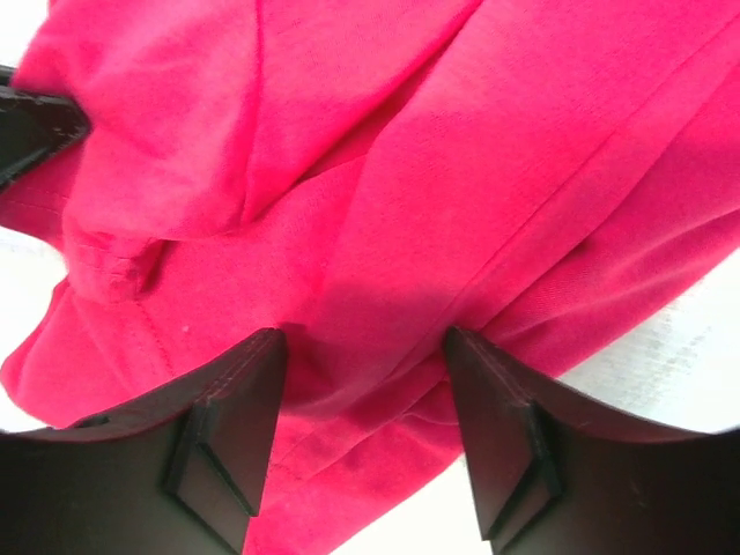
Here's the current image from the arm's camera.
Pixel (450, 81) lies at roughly eleven centimetres from the camera.
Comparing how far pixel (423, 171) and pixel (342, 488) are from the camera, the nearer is pixel (423, 171).
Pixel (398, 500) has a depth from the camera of sixteen centimetres.
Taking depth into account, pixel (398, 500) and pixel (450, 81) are thirteen centimetres apart.
